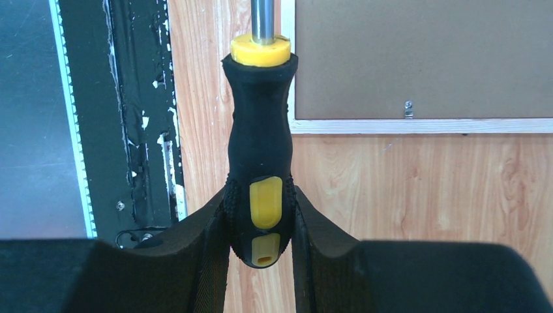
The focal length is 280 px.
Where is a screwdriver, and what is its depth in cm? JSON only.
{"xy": [259, 64], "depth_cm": 7.3}
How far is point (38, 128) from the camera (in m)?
0.326
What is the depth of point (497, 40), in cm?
26.8
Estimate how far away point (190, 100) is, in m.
0.309
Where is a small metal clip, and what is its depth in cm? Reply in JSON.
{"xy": [407, 115], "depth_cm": 28.6}
